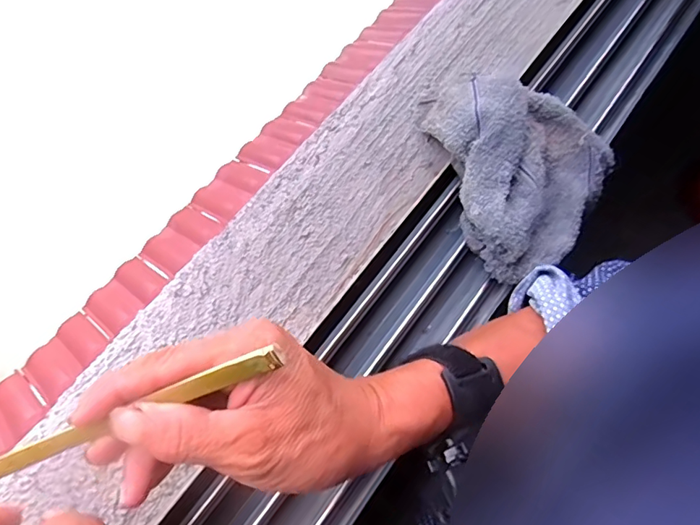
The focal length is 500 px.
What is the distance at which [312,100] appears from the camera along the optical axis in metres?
1.742

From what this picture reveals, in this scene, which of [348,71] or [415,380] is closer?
[415,380]

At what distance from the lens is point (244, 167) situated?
1.577 metres

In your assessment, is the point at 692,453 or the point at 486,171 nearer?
the point at 692,453

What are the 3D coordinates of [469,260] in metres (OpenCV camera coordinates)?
(0.096, -0.001, 0.401)

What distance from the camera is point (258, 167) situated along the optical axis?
1573 mm

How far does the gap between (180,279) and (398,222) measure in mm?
177

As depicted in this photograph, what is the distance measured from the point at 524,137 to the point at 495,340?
0.562 feet

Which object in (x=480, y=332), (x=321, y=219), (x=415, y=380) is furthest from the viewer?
(x=321, y=219)

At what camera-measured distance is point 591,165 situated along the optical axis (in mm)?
416

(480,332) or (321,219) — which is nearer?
(480,332)

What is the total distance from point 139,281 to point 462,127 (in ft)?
4.041

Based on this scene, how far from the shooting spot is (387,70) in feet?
1.523

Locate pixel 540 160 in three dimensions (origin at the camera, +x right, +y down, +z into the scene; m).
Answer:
(0.152, -0.082, 0.398)

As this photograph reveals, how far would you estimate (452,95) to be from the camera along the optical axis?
1.382 ft

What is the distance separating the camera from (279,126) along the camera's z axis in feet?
5.455

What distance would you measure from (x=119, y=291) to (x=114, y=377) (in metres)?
1.311

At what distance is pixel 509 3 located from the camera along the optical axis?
519 mm

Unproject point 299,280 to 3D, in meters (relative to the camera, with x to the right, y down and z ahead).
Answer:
(-0.040, 0.014, 0.394)

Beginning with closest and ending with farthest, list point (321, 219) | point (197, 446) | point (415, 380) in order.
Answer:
1. point (197, 446)
2. point (415, 380)
3. point (321, 219)

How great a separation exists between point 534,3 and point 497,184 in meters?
0.276

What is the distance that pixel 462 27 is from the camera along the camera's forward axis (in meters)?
0.498

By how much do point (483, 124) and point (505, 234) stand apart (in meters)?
0.090
